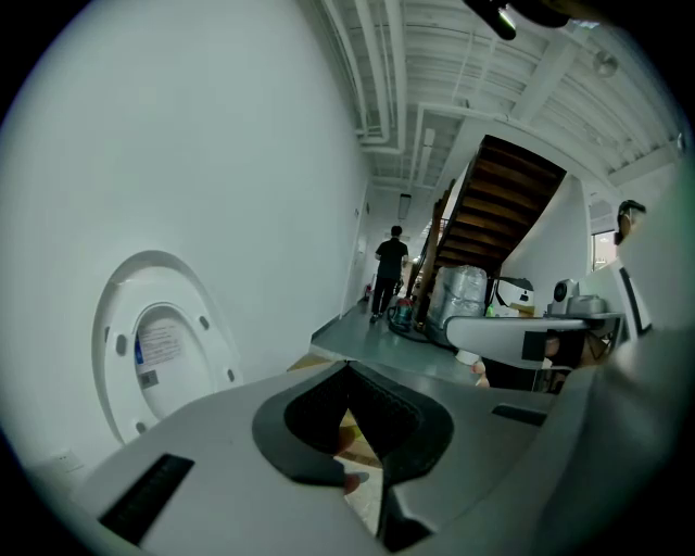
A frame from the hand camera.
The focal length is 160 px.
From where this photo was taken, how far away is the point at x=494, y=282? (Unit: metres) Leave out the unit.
1.889
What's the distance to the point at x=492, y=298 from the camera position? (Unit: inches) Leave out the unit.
72.6
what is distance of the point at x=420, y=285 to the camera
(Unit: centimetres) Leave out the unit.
287.4
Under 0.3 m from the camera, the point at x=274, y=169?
no
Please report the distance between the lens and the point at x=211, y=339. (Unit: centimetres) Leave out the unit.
42.6
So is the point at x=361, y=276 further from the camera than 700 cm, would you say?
no
